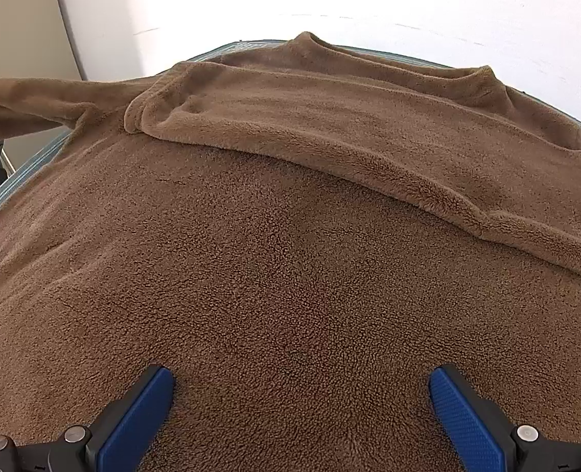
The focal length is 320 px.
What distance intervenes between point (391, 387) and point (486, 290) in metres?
0.07

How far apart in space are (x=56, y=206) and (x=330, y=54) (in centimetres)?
33.0

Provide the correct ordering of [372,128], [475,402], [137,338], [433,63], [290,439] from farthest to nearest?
[433,63] → [372,128] → [137,338] → [290,439] → [475,402]

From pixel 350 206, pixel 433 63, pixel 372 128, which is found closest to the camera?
pixel 350 206

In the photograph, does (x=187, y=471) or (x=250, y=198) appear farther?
(x=250, y=198)

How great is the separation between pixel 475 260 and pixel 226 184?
151 mm

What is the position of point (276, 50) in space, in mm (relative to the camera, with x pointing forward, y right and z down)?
(359, -20, -241)

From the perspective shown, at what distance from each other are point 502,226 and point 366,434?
0.418ft

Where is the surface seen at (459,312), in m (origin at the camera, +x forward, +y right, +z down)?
(0.120, 0.073, 0.032)

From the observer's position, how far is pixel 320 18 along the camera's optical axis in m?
0.54

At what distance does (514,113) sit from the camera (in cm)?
26.1

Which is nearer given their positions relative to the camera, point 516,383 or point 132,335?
point 516,383

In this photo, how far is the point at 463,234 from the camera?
0.502ft

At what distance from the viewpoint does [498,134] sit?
220 millimetres

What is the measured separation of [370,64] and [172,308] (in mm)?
332

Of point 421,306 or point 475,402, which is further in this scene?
point 421,306

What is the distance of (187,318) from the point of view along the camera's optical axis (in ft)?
0.42

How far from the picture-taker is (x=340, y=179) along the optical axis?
189 millimetres

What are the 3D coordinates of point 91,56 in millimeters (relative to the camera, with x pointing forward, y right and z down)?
(887, -753, -711)

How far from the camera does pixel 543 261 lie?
135mm

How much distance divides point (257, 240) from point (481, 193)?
134mm

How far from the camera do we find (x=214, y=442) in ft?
0.30

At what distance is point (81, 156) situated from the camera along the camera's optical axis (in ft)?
0.82
